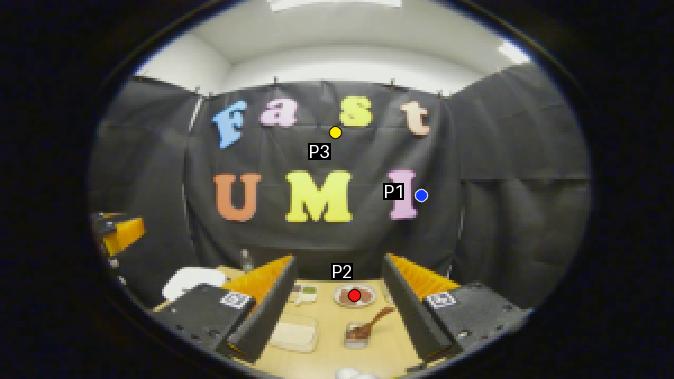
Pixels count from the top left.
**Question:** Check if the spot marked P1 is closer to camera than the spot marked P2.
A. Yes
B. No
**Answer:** B. No

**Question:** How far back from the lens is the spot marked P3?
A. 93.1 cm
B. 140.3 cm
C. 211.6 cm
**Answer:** A. 93.1 cm

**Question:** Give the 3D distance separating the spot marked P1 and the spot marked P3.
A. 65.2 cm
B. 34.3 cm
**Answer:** A. 65.2 cm

